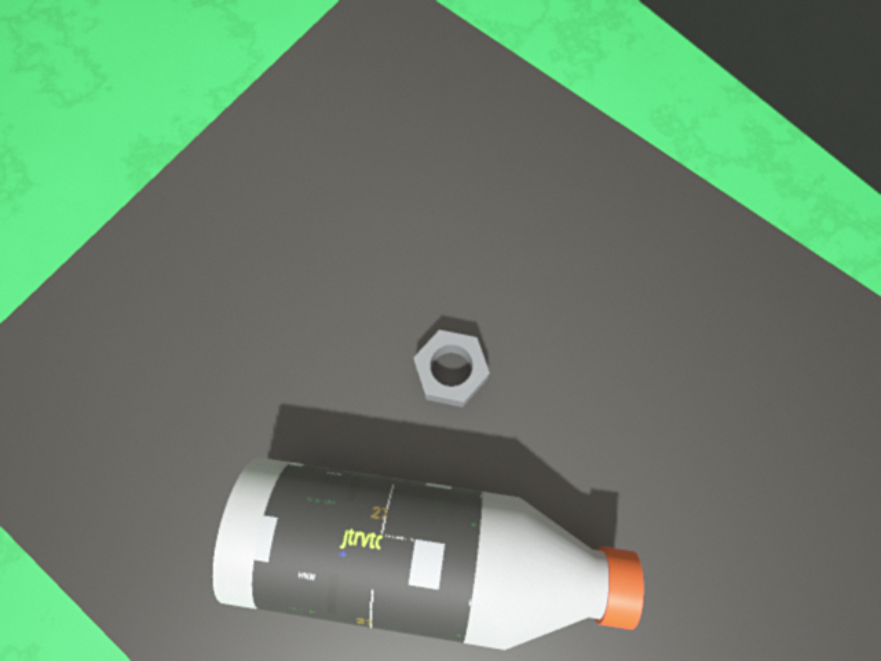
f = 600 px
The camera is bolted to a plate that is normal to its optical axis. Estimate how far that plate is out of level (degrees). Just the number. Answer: 15
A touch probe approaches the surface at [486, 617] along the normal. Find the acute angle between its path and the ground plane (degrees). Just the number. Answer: 58
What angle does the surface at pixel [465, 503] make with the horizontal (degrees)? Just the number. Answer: 55
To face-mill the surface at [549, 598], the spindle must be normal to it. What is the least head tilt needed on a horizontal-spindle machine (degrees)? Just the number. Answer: 60
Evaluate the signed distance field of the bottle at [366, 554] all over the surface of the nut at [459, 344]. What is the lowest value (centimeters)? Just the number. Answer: 4.0
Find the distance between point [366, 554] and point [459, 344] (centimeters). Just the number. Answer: 10.7
